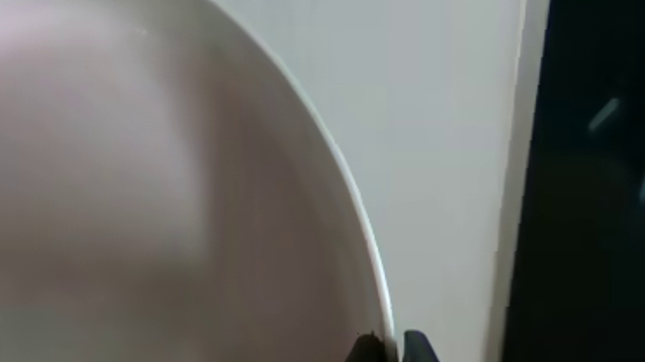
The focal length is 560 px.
- Pixel <472, 343> is how far from the camera (centimetres)? Roughly is fine.
- 70 centimetres
- How much distance lies between pixel <403, 224> and pixel <472, 343>, point to point (centimetres)? Roughly is fine.
- 21 centimetres
- the depth at pixel <625, 243> (centimetres)? Roughly is fine.
- 60 centimetres
- Give an estimate of the distance between pixel <609, 7> and pixel <625, 243>. Answer in centimetres. Roughly is fine.
- 28 centimetres
- Could you estimate how far pixel <616, 163> is from the camera (centimetres)? Roughly is fine.
- 55 centimetres
- Which of the two, pixel <609, 7> or pixel <403, 224>, is further from the camera?
- pixel <403, 224>
